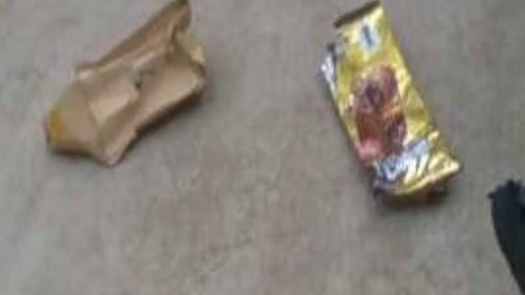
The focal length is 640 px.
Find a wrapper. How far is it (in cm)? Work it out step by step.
Location: (387, 104)
Edge pixels: (342, 127), (419, 89)
Span in pixels = sqrt((419 - 342)**2 + (127 - 89)**2) = 86 px
Physical span ~ 7.6 cm
Depth = focal length * physical span / span in pixels = 640 * 7.6 / 86 = 56.6 cm
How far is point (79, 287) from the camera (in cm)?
55.8
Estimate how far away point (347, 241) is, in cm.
52.7
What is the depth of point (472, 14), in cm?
66.4
